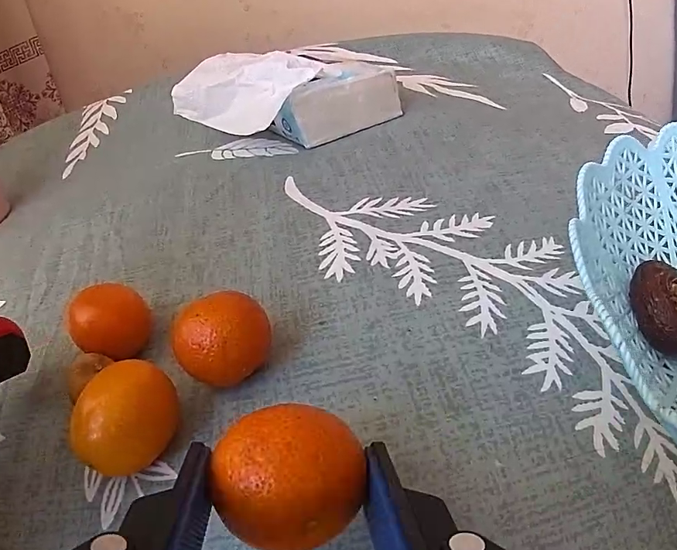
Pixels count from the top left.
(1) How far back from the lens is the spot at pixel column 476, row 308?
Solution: Roughly 19.7 cm.
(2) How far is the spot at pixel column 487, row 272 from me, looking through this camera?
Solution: Roughly 21.6 cm.
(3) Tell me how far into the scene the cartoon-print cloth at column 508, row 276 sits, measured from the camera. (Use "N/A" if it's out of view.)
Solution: N/A
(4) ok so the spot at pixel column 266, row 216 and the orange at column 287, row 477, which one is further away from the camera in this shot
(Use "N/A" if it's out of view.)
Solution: The spot at pixel column 266, row 216, I'd say.
